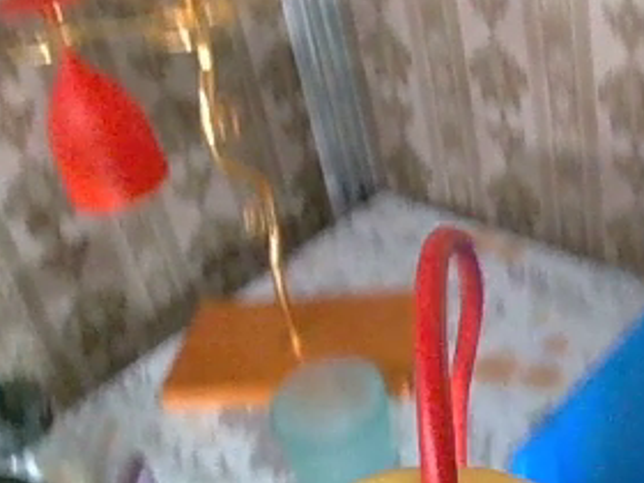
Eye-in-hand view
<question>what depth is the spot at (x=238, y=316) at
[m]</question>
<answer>0.837m.</answer>
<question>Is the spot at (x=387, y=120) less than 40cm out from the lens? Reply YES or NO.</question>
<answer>NO</answer>
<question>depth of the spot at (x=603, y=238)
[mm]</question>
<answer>It's 814mm away.</answer>
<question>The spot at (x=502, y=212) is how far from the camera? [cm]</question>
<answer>Maybe 90.3cm.</answer>
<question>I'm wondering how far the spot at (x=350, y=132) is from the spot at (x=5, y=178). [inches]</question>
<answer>It comes to 14.6in.</answer>
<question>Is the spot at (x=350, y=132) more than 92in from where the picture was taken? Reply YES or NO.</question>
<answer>NO</answer>
